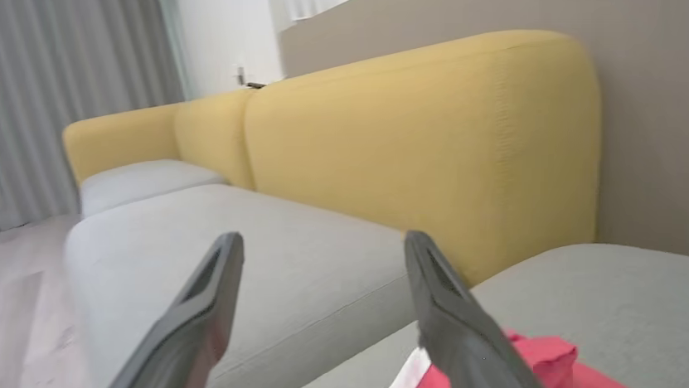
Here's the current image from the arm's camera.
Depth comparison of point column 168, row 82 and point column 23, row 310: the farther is point column 168, row 82.
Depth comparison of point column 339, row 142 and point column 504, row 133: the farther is point column 339, row 142.
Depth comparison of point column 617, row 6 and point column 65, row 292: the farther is point column 65, row 292.
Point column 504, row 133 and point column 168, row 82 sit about 3.194 m from each other.
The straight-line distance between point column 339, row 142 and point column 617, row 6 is 0.593 m.
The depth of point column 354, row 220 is 0.870 m.
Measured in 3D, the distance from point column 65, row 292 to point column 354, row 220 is 1.360 m.
